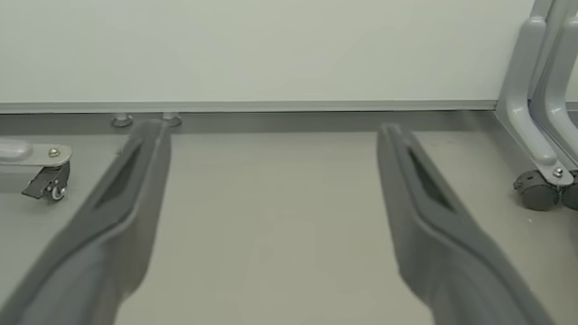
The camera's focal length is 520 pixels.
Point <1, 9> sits 71.9 centimeters from the camera.
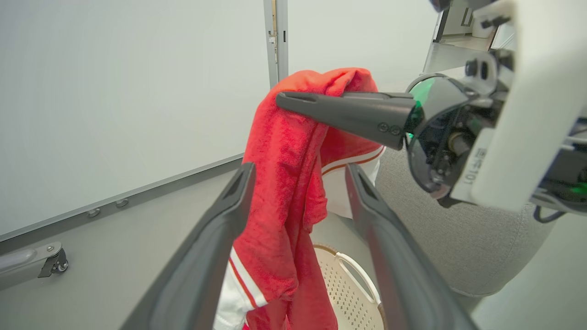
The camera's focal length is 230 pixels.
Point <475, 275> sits 38.6 centimeters from the camera.
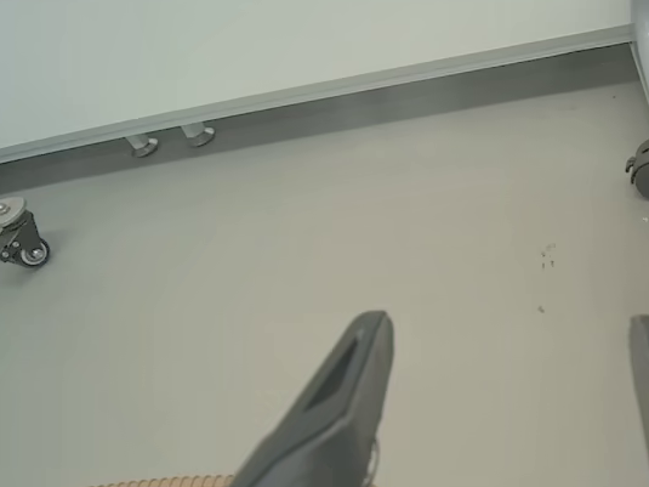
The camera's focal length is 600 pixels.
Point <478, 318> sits 50.8 centimeters from the camera.
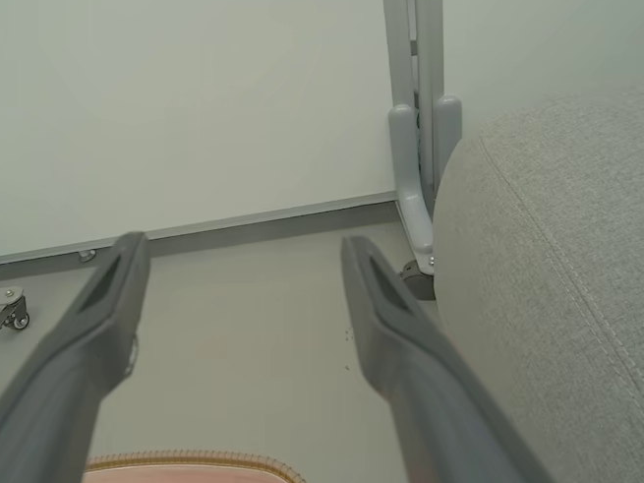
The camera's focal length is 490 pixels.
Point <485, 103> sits 79.1 centimeters from the camera.
